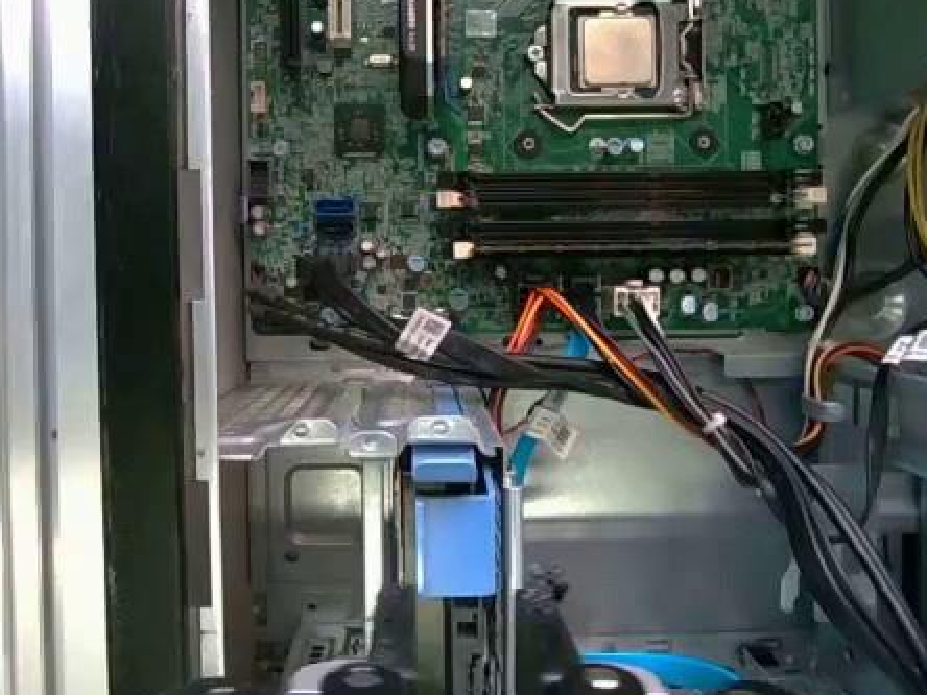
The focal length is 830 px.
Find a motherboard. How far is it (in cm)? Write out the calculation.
Location: (531, 1)
Edges: (245, 60), (817, 60)
Size in pixels = 817 - 245 = 572 px
True size ~ 24.3 cm
Distance = focal length * true size / size in pixels = 830 * 24.3 / 572 = 35.3 cm
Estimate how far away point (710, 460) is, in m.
0.373
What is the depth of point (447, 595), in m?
0.215
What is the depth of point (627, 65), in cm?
34.4
